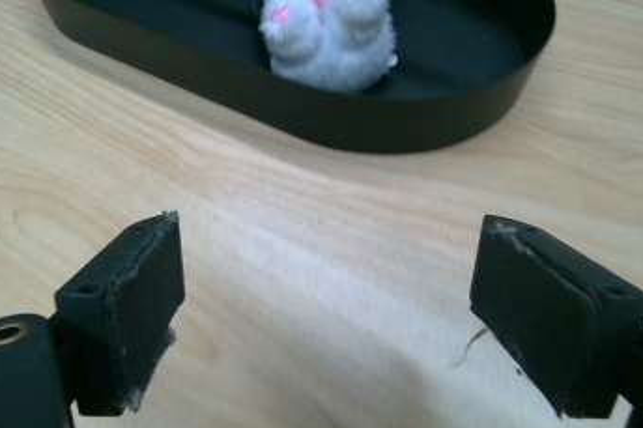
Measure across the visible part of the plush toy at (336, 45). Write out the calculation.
True size ≈ 5.7 cm
Opposite edges: (266, 45), (393, 45)
Apparent size = 393 - 266 = 127 px
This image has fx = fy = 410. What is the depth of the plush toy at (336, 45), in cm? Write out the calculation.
Distance = focal length * true size / apparent size = 410 * 5.7 / 127 = 18.4 cm
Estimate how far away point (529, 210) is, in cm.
15.6
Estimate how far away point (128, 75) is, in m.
0.210
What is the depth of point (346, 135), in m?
0.167
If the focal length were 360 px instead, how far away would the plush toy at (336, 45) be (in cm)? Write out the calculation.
Distance = focal length * true size / apparent size = 360 * 5.7 / 127 = 16.2 cm
